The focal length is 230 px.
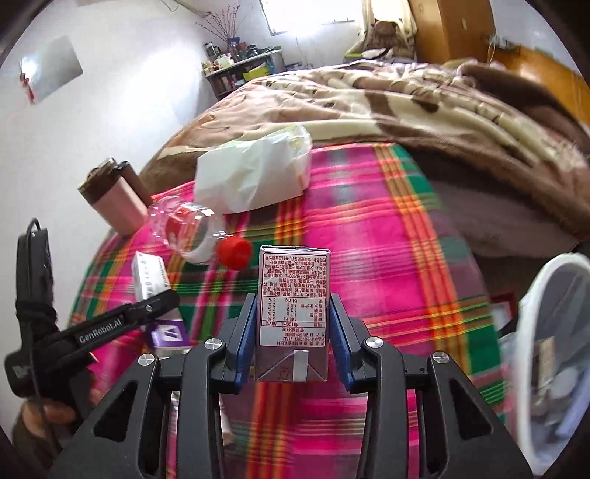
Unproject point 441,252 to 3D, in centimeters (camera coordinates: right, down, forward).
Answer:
(13.1, 0.6, 16.4)

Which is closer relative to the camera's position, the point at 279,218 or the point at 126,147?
the point at 279,218

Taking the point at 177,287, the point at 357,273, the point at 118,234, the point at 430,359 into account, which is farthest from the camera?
the point at 118,234

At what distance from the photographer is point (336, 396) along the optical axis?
124 millimetres

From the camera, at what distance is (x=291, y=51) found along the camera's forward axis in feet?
5.474

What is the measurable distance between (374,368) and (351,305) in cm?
9.7

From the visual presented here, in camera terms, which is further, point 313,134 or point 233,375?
point 313,134

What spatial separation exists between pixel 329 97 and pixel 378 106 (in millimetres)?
197

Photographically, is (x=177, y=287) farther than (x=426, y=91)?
No

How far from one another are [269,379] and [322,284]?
5.6cm

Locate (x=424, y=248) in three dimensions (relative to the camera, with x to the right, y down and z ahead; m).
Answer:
(0.117, 0.003, 0.172)

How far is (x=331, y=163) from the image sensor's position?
11.14 inches

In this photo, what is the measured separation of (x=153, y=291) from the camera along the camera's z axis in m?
0.176

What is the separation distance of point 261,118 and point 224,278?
1.947 feet

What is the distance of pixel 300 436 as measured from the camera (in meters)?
0.111

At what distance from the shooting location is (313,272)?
11.1cm

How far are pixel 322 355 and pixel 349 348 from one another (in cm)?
3.1

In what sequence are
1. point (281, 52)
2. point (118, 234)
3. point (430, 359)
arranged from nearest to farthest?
point (430, 359), point (118, 234), point (281, 52)

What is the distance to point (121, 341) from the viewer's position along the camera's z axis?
193 millimetres

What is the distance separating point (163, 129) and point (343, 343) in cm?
175.1

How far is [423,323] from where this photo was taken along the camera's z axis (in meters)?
0.136

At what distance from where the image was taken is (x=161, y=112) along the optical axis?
123.7 centimetres

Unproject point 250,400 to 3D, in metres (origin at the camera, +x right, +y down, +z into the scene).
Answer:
(-0.028, 0.113, 0.136)
